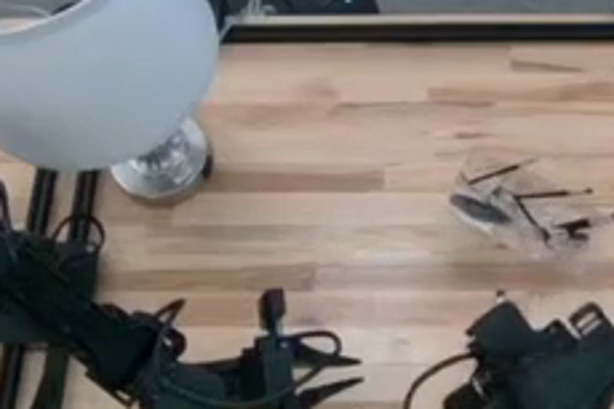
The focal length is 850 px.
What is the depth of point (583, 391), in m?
0.65
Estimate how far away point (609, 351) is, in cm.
66.0
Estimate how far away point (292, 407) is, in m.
0.84
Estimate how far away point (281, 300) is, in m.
0.86
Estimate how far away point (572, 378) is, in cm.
65.8
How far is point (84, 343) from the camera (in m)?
0.77
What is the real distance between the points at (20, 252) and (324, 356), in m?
0.32
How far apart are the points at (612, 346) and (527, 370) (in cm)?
6.9
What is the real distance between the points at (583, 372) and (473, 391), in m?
0.20
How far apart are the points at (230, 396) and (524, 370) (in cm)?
31.3
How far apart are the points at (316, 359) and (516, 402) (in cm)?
27.0
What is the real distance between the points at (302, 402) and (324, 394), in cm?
2.6
